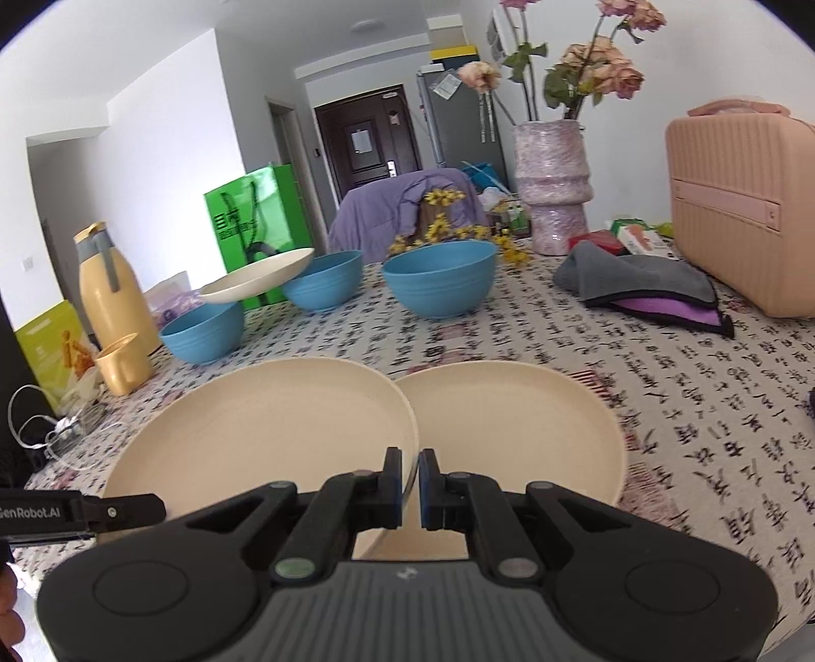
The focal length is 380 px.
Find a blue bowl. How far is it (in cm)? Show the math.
Position in the image: (439, 281)
Opposite edges: (392, 291), (495, 270)
Size in the image = √((495 - 392)² + (291 - 270)²) = 105 px
Real size ≈ 12.1 cm
Distance from the camera = focal length · real size / size in the image = 380 · 12.1 / 105 = 43.8 cm
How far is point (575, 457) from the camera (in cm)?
19.8
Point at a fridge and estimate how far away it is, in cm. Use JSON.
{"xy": [454, 120], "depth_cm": 257.7}
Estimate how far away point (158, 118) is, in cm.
215.0
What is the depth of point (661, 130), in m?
0.61
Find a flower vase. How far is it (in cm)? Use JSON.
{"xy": [550, 150], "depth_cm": 50.6}
